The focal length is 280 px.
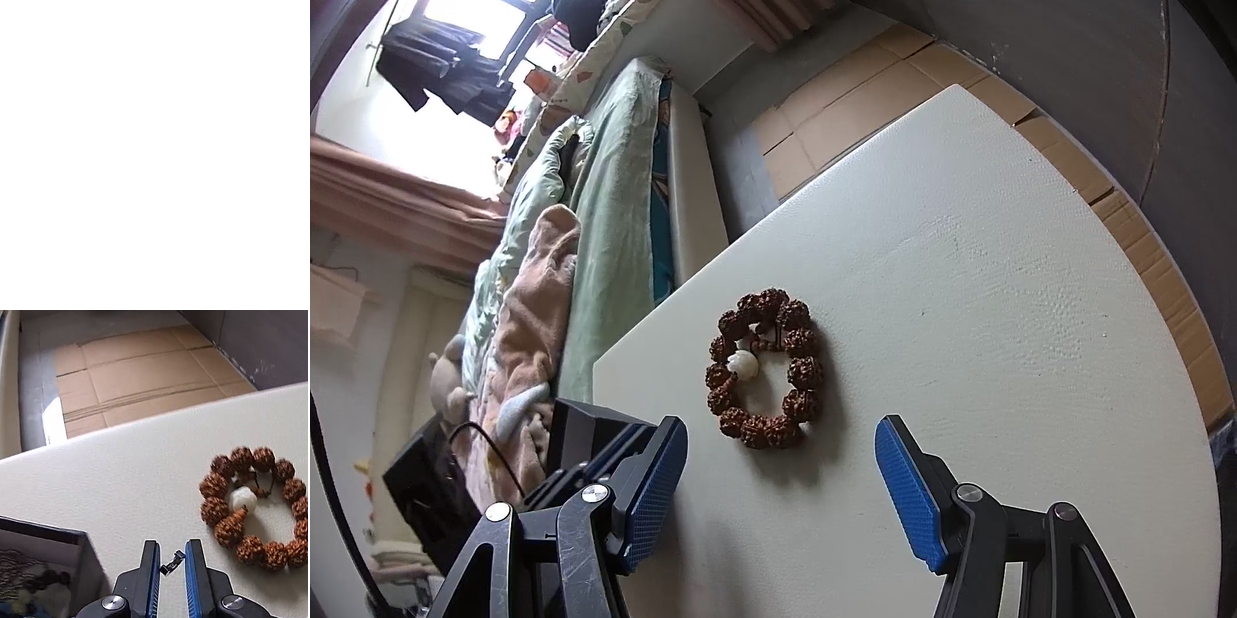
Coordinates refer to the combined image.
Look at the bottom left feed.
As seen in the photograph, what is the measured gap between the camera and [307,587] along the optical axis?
0.15 metres

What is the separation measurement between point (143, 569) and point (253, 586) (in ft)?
0.30

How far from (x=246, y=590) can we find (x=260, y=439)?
0.12 metres

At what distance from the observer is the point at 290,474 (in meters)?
0.18

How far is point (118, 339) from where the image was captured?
1.15m

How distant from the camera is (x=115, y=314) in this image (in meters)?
1.31

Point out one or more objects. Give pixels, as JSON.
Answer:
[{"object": "brown rough-bead bracelet", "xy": [260, 509]}]

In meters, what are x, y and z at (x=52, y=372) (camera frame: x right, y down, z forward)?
(-0.403, -0.361, 1.010)

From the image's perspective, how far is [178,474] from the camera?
7.88 inches

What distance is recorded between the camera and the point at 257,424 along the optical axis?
232mm

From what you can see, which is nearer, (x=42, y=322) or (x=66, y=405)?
(x=66, y=405)

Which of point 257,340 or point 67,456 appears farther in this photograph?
point 257,340

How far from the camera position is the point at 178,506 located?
0.605ft

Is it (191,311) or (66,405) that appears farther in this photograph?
(191,311)

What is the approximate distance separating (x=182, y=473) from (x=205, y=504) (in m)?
0.04

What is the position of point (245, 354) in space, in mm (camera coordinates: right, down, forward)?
(335, -412, 946)

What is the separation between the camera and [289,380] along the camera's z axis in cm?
77.3

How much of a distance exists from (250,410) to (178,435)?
2.97 inches
